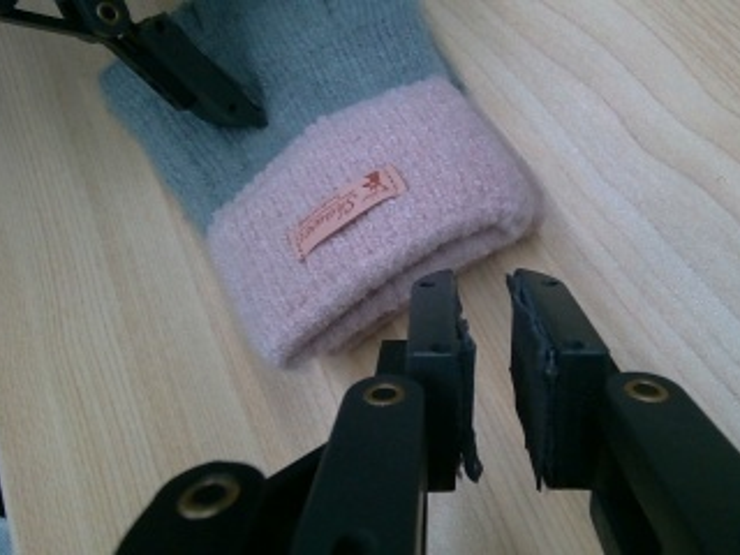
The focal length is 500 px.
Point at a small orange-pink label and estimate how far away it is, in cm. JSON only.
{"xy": [378, 188], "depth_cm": 13.6}
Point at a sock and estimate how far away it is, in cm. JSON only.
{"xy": [375, 126], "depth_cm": 14.6}
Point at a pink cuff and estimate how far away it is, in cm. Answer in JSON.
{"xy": [313, 301], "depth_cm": 13.0}
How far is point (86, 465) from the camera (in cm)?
15.5
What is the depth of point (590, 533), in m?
0.125
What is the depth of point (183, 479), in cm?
5.8
